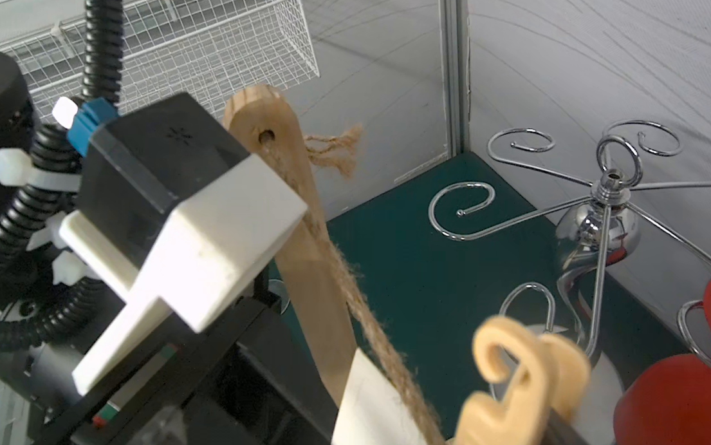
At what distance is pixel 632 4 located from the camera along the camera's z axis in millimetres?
409

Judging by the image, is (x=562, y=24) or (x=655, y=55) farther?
(x=562, y=24)

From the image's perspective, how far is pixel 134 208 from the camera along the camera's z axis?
3.99 inches

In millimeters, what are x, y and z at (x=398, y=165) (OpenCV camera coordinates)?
(80, -100, 791)

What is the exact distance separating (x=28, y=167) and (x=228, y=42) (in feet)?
1.418

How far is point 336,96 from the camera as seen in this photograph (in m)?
0.657

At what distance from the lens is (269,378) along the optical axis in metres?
0.151

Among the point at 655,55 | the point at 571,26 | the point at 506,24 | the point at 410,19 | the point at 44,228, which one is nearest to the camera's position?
the point at 44,228

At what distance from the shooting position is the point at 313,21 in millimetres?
574

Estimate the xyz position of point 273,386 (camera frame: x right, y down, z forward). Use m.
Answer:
(-0.027, 0.051, 0.150)

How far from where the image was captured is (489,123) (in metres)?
0.725

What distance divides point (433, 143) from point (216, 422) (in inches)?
27.97

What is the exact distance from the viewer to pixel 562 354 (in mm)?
79

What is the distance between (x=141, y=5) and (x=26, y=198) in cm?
43.7

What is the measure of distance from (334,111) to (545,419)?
0.627 metres

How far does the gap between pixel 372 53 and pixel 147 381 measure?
584 millimetres

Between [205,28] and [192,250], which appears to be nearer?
[192,250]

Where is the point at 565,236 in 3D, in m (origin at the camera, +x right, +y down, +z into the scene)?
(0.163, 0.009, 0.342)

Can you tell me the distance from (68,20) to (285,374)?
0.491m

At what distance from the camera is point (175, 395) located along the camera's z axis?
5.39 inches

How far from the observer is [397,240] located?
734 millimetres

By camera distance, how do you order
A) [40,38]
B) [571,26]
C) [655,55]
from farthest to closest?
[571,26], [40,38], [655,55]

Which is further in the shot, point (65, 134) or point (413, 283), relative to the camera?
point (413, 283)
